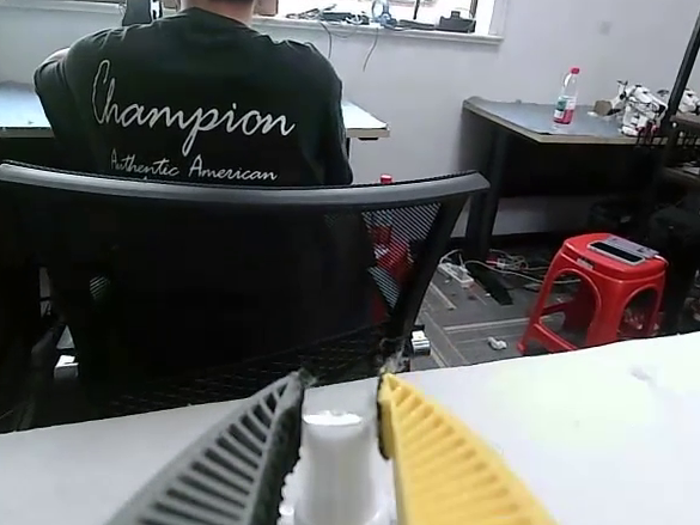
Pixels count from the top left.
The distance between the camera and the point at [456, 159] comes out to 2.19 m.
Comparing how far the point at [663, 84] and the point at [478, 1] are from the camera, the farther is the point at [663, 84].
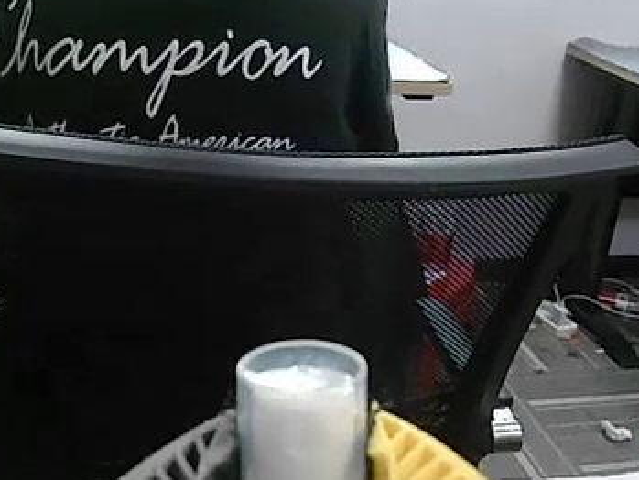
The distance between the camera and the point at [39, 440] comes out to 0.57 m.
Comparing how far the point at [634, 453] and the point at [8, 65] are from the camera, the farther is the point at [634, 453].
